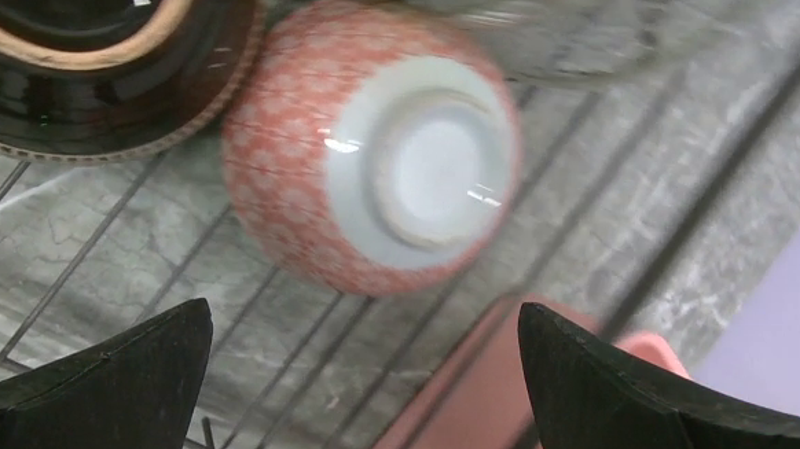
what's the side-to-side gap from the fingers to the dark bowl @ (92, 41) Maybe 2.2 in left.
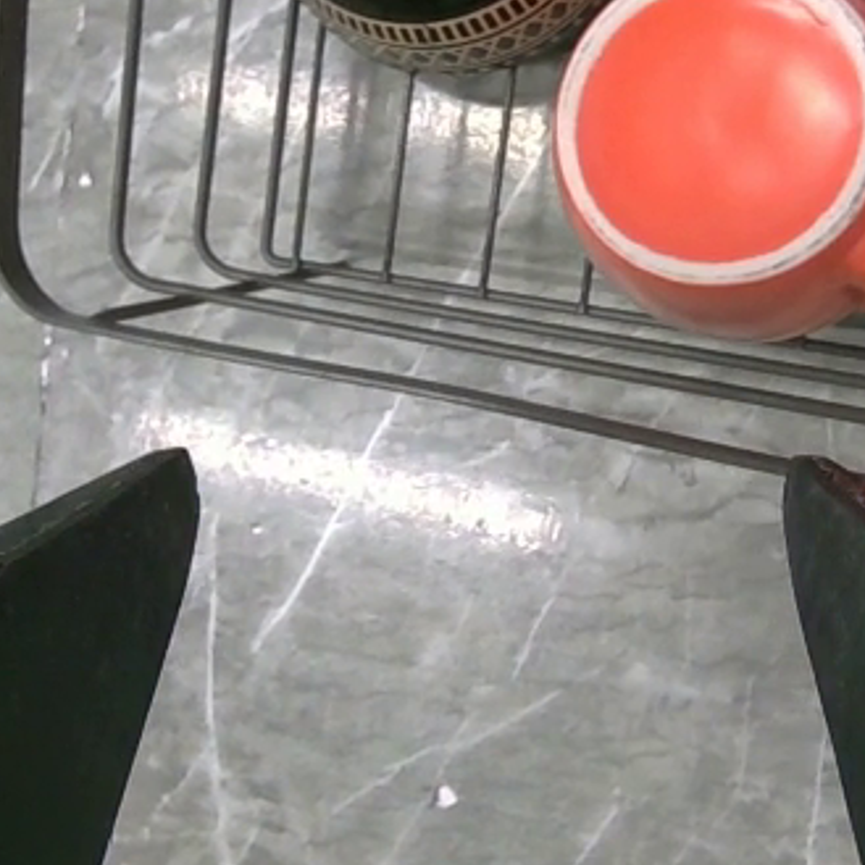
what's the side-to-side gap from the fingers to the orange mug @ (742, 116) Maybe 1.7 in right.
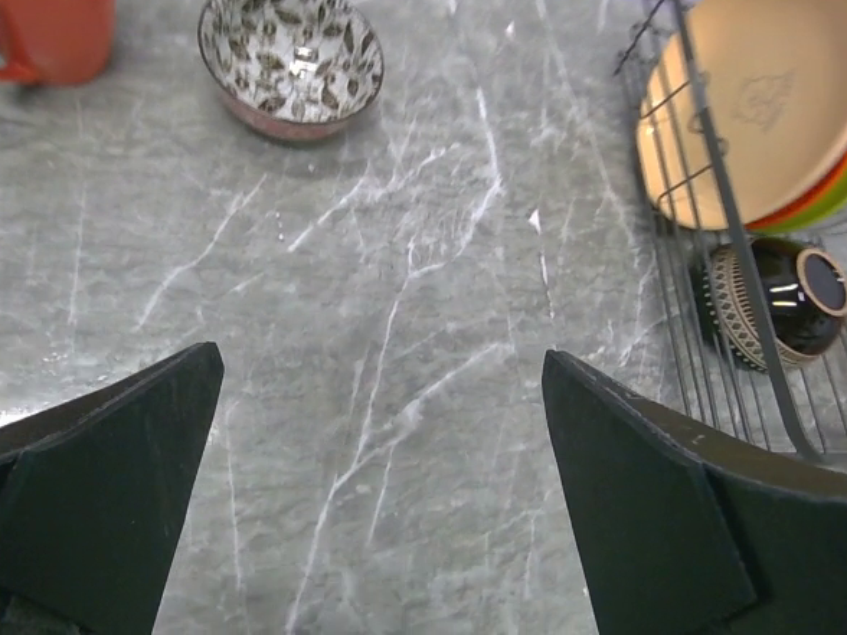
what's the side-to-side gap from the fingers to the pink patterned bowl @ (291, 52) Maybe 3.1 in left.
